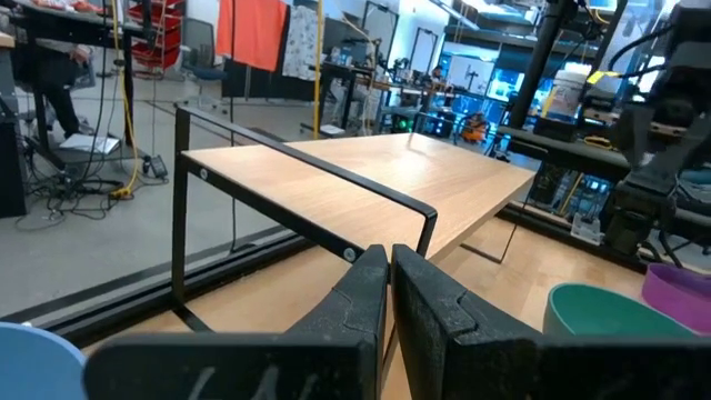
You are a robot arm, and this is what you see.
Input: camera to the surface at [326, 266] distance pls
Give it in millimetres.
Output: 431 mm
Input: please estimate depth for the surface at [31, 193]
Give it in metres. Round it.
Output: 1.92 m
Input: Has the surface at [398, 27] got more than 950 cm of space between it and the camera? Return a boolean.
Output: False
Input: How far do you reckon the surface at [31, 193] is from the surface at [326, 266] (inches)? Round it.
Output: 90 in
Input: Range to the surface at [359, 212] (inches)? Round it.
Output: 9 in
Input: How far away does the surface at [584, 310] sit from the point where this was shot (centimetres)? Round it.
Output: 38 cm
